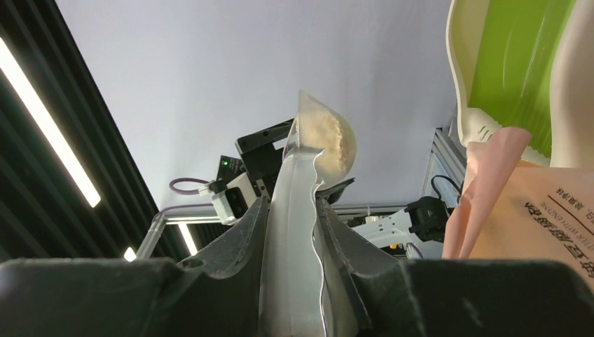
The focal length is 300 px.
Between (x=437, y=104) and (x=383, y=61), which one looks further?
(x=437, y=104)

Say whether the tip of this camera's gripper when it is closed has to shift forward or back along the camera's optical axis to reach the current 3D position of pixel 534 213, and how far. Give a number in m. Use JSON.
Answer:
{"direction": "forward", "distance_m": 0.073}

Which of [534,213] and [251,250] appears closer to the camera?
[251,250]

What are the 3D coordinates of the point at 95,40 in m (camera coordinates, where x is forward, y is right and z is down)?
(0.725, -0.486, -0.312)

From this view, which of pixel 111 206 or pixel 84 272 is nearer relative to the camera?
pixel 84 272

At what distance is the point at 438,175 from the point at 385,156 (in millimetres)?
160

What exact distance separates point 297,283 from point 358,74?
73.3 centimetres

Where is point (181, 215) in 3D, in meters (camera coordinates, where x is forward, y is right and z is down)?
(1.049, -0.400, 0.160)

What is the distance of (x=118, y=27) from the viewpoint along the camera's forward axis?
0.71 m

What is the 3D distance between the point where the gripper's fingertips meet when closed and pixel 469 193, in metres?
0.13

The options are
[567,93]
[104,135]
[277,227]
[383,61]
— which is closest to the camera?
[277,227]

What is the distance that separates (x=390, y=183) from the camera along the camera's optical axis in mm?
988

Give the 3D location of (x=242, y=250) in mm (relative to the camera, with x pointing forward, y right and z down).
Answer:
(84, -15, 23)

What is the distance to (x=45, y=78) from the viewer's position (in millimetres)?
1851

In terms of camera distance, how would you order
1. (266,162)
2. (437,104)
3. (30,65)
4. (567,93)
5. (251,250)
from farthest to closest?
1. (30,65)
2. (437,104)
3. (266,162)
4. (567,93)
5. (251,250)

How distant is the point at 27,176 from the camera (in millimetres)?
1720

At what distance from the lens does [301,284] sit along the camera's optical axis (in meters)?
0.12

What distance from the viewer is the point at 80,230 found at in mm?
2062

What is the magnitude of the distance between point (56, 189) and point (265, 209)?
7.603ft

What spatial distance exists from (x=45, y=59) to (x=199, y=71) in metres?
1.77

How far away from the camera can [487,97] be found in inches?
19.46

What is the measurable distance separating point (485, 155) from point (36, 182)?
89.85 inches

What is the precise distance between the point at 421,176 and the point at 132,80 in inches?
35.02

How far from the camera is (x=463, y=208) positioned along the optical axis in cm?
20.0

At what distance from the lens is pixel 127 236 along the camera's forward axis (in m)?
2.52

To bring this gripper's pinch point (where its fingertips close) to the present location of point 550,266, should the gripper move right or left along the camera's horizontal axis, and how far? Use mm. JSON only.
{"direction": "right", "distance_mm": 31}

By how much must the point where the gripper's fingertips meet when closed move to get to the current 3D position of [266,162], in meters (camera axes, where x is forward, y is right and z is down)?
(0.276, -0.039, -0.027)
